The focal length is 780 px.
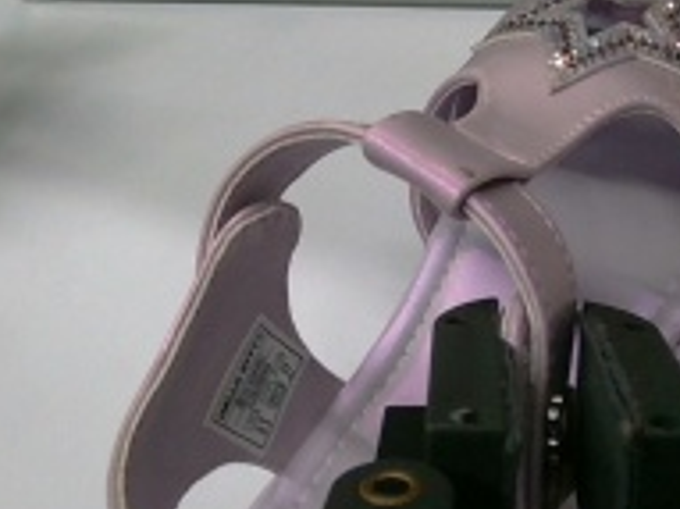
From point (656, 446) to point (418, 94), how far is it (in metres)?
0.184

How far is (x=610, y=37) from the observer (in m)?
0.120

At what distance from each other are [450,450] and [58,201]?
0.858ft

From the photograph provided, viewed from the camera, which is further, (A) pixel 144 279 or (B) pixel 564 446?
(A) pixel 144 279

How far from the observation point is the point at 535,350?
88 mm

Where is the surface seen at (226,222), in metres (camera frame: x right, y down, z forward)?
(-0.016, -0.004, 0.118)

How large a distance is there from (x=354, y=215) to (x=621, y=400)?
151mm

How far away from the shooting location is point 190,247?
0.246m

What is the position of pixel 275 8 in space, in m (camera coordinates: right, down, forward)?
(-0.023, -0.094, 0.312)

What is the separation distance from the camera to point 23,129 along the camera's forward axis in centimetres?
35.5

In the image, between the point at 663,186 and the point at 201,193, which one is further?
the point at 201,193

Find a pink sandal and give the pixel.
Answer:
(599, 147)

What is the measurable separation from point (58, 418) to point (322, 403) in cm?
11.7

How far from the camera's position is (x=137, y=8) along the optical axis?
0.378 m

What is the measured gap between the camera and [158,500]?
11.0 centimetres

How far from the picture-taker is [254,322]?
12.0 cm

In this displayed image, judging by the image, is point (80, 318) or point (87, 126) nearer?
point (80, 318)

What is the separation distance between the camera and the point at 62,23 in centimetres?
40.8
